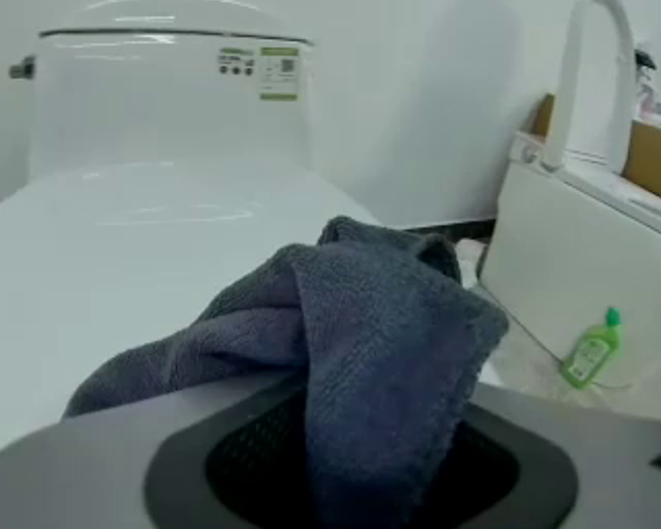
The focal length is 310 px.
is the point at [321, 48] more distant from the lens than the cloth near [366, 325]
Yes

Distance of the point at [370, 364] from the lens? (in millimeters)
That's 76 mm.

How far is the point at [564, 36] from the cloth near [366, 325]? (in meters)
Looks like 1.43 m.

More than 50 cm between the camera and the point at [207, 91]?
No

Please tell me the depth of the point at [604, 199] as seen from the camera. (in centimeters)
Somewhere near 53 cm.

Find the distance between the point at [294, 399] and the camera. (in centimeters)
I'd say 8 cm.

